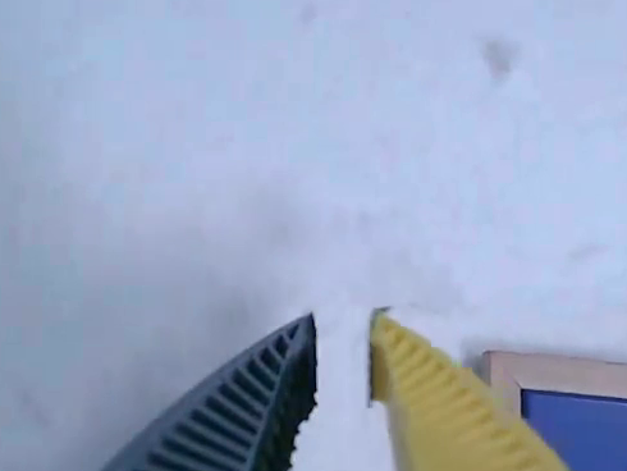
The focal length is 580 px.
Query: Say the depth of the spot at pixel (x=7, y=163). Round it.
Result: Around 16 cm
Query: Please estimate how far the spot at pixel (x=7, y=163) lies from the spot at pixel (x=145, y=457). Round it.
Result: Around 10 cm
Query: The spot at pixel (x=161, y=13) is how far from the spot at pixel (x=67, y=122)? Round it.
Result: Around 4 cm
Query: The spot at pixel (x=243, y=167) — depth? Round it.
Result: Around 16 cm
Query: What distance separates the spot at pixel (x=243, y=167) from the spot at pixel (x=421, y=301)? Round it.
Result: Around 6 cm
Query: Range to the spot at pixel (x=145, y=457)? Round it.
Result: Around 9 cm
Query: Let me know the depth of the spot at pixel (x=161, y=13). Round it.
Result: Around 17 cm
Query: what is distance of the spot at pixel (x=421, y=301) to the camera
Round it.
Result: Around 16 cm
